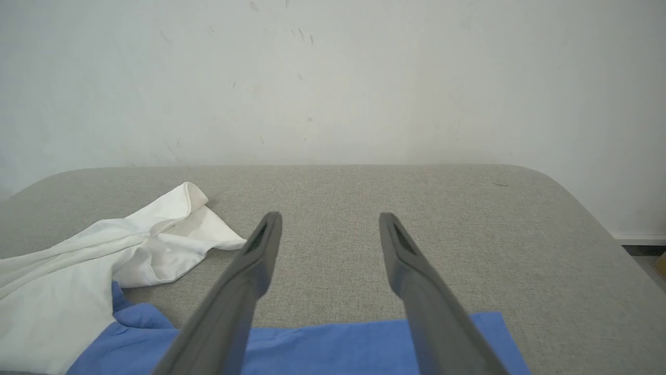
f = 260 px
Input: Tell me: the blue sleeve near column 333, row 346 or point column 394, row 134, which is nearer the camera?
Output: It's the blue sleeve near column 333, row 346.
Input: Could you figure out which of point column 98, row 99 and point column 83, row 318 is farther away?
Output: Point column 98, row 99 is the more distant one.
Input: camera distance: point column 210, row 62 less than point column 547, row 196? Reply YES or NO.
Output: NO.
